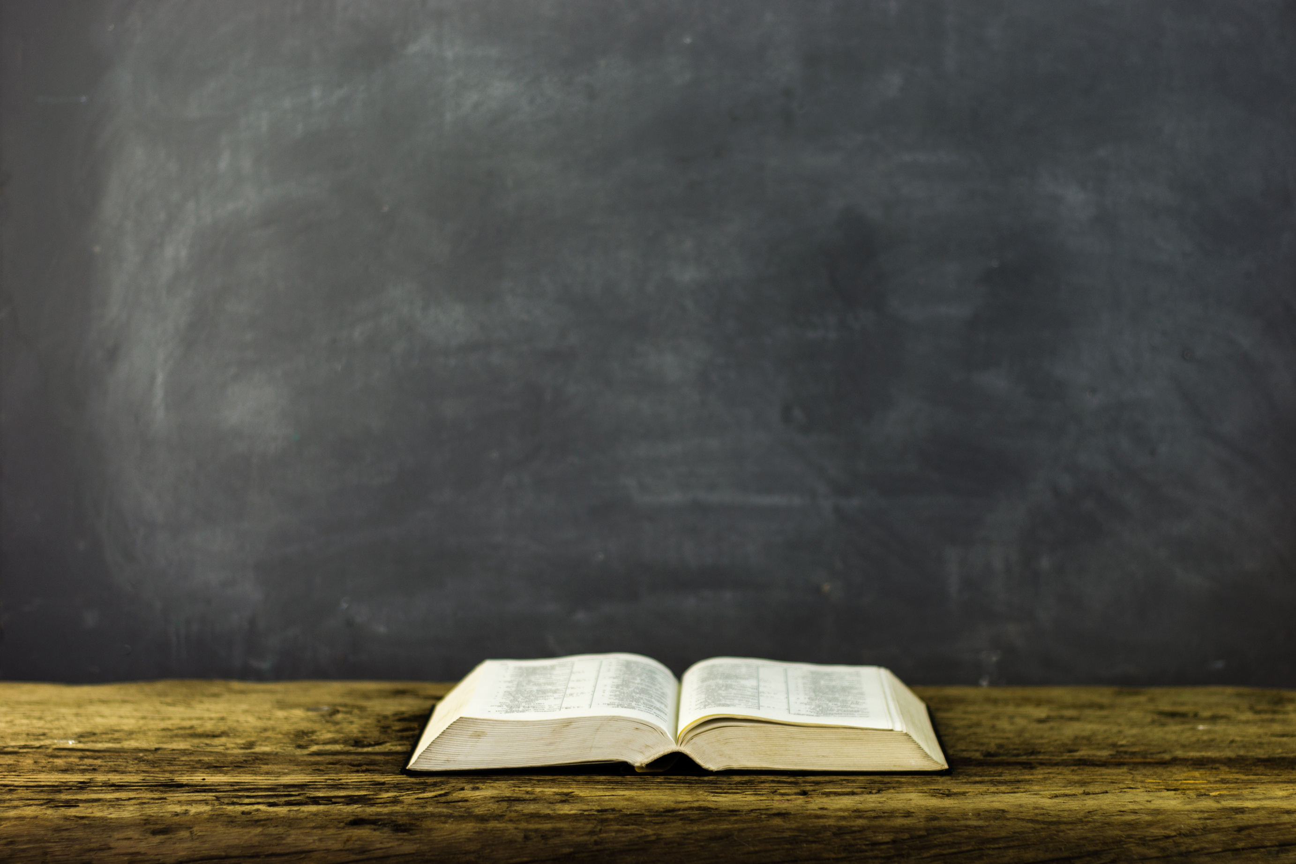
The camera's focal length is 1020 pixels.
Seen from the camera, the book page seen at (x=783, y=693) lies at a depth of 24.5 inches.
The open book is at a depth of 23.4 inches.
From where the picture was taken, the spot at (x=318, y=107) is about 32.9 inches away.
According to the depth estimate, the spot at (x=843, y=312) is 32.3 inches from the camera.
